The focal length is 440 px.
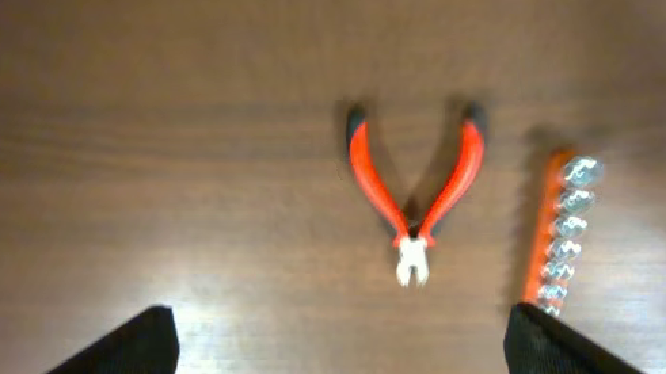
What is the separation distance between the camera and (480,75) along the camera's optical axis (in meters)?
0.237

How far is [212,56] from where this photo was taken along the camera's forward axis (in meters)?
0.255

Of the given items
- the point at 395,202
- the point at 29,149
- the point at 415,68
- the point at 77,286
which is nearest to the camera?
the point at 415,68

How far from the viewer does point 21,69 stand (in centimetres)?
27.4

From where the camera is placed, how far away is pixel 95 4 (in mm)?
256

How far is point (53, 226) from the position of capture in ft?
0.987

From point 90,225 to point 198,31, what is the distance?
149 millimetres

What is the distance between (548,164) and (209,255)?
0.214m

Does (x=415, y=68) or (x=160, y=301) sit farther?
(x=160, y=301)

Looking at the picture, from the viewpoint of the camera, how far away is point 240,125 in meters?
0.263

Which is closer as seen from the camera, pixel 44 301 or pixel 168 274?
pixel 168 274

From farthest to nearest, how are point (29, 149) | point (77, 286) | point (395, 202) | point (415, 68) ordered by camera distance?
point (77, 286) > point (29, 149) > point (395, 202) > point (415, 68)

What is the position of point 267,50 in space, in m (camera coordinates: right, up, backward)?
(-0.037, 0.078, -0.249)

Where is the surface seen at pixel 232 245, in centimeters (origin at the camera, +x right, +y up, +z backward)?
(-6.4, -3.8, -28.5)

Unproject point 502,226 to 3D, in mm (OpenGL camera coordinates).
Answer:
(100, -23, -257)

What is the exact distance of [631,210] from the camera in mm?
244

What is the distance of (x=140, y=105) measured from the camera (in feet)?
0.883

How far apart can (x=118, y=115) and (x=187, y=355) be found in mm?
170

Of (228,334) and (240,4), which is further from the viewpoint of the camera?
(228,334)

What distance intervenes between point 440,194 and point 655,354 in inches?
6.63

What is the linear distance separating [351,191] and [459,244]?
0.236 feet

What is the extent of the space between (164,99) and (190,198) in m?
0.063

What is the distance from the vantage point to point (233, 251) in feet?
0.940
